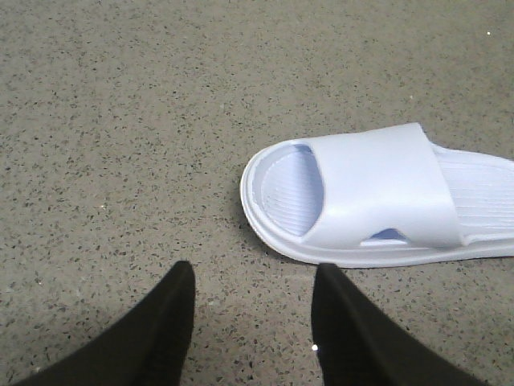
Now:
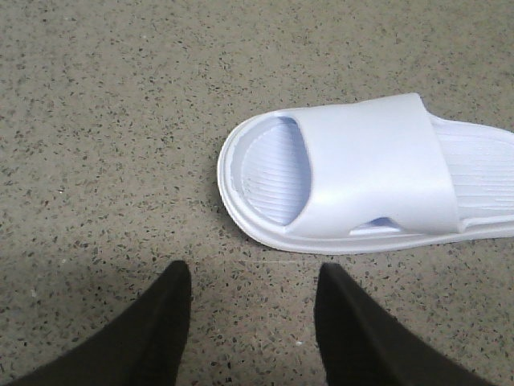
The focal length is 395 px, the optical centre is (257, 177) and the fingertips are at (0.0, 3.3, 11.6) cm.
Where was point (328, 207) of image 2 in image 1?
[339, 218]
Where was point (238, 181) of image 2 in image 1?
[259, 197]
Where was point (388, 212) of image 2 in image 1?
[394, 223]
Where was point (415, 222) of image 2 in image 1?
[420, 233]
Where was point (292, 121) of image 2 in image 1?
[307, 149]
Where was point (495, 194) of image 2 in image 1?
[498, 215]
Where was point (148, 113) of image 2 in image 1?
[180, 144]
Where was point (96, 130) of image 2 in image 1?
[136, 157]
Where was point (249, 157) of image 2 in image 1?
[269, 178]
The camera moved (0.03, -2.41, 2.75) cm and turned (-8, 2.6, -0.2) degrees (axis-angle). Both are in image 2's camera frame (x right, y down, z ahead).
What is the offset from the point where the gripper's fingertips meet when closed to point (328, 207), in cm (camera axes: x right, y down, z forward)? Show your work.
Same point in image 1: (339, 218)
Lens distortion: small
With the camera's turn undone = (339, 218) rotated by (8, -2.6, 0.2) degrees = (320, 163)
Disparity in y = 163 - 207 = -44 px
Pixels from centre = 163 - 177 = -14 px
Depth = (focal length * move down - pixels from centre * move ahead) / disparity = (395 * (-2.41) - (-14) * 2.75) / (-44) = (-951.95 - (-38.5)) / (-44) = -913.45 / (-44) = 20.8 cm
Right of the camera = (x - centre x) * depth / focal length = (328 - 257) * 20.8 / 395 = 3.7 cm
Down from the camera = (y - centre y) * depth / focal length = (207 - 177) * 20.8 / 395 = 1.6 cm
Offset = (right, down, depth) - fingertips = (3.7, 1.6, 20.8) - (0.0, 3.3, 11.6) = (3.7, -1.7, 9.2) cm
Between the fingers? no
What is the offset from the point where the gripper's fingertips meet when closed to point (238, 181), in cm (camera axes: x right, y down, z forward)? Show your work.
Same point in image 1: (259, 197)
Lens distortion: small
With the camera's turn undone = (259, 197) rotated by (8, -2.6, 0.2) degrees = (241, 142)
Disparity in y = 142 - 181 = -39 px
Pixels from centre = 142 - 177 = -35 px
Depth = (focal length * move down - pixels from centre * move ahead) / disparity = (395 * (-2.41) - (-35) * 2.75) / (-39) = (-951.95 - (-96.25)) / (-39) = -855.7 / (-39) = 21.9 cm
Right of the camera = (x - centre x) * depth / focal length = (238 - 257) * 21.9 / 395 = -1.1 cm
Down from the camera = (y - centre y) * depth / focal length = (181 - 177) * 21.9 / 395 = 0.2 cm
Offset = (right, down, depth) - fingertips = (-1.1, 0.2, 21.9) - (0.0, 3.3, 11.6) = (-1.1, -3.1, 10.3) cm
Between the fingers? no
